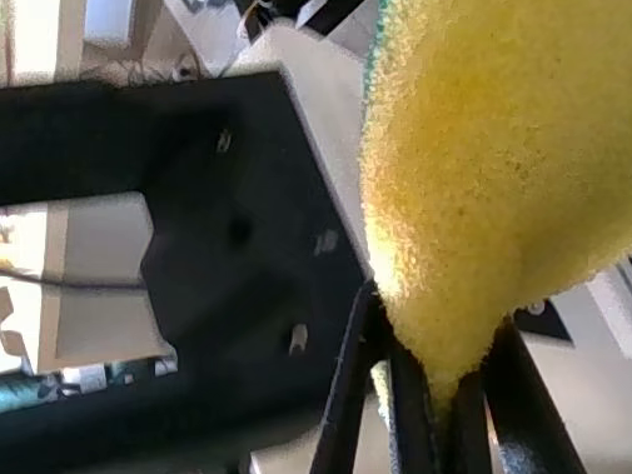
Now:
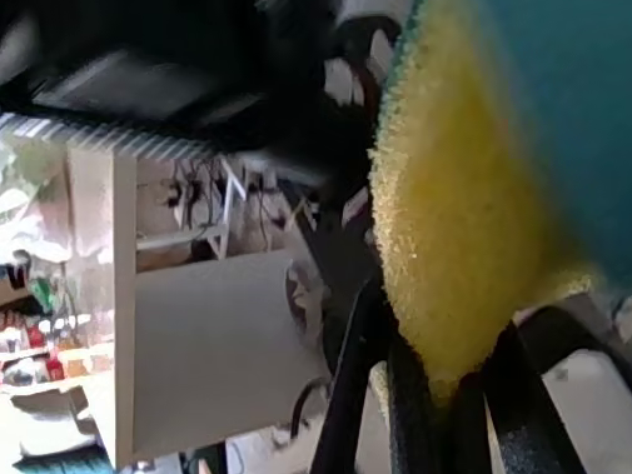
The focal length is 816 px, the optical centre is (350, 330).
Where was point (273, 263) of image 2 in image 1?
hidden
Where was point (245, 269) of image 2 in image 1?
hidden
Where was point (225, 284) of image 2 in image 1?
hidden
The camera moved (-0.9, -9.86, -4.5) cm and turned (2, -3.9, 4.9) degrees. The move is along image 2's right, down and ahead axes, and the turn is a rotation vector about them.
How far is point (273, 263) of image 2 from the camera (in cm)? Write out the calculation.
In image 1: hidden, so can't triangulate
Depth ≈ 234.8 cm
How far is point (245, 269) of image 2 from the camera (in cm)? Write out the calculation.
In image 1: hidden, so can't triangulate
Depth ≈ 229.6 cm
